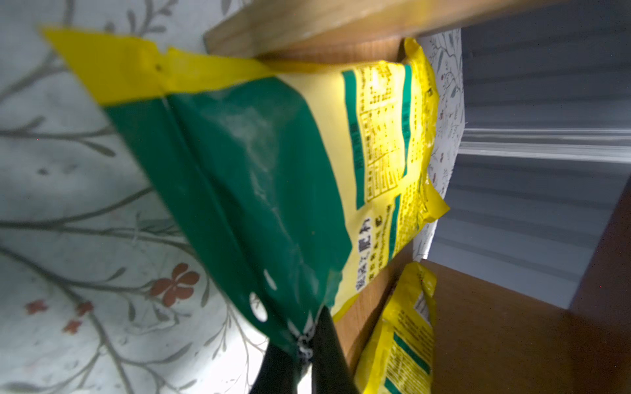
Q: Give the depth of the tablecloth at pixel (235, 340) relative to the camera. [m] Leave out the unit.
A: 0.107
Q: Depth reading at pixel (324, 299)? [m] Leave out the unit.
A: 0.084
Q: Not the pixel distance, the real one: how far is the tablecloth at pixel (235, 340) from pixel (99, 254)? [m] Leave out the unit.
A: 0.070
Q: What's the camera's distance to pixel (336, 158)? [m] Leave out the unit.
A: 0.081
